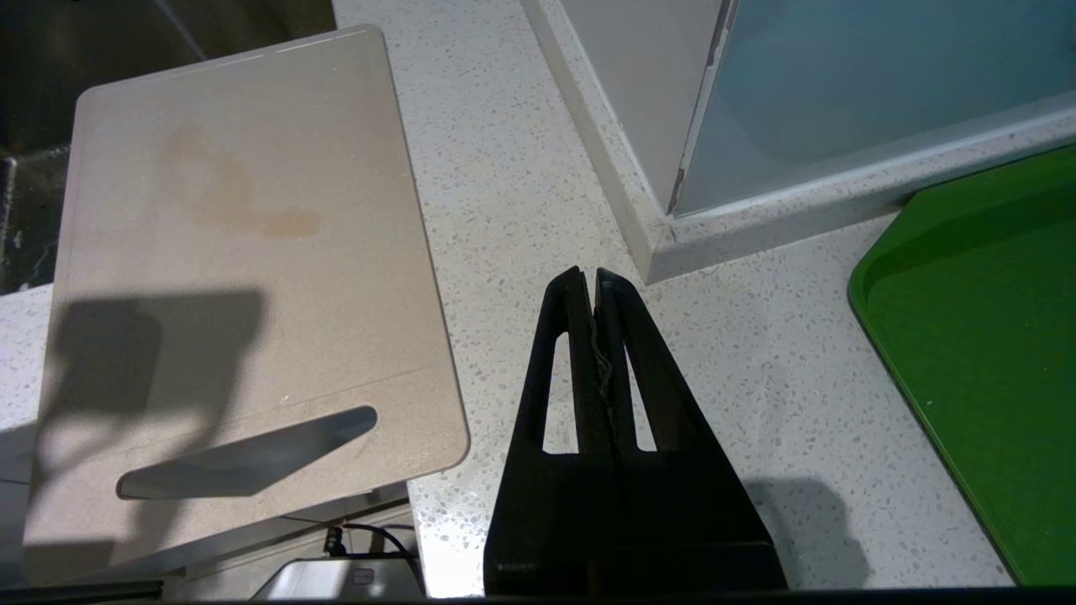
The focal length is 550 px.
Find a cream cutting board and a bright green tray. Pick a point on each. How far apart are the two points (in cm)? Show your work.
Cream cutting board: pixel (244, 277), depth ≈ 39.1 cm
Bright green tray: pixel (983, 337), depth ≈ 34.3 cm
Gap in the image plane ≈ 49.9 cm
Depth gap = 39.1 - 34.3 = 4.8 cm
Total distance = √(gap in the image plane² + depth gap²) = √(49.9² + 4.8²) = 50.1 cm
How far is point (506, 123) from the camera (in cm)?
44.0
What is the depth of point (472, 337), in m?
0.365
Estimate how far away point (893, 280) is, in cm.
36.3
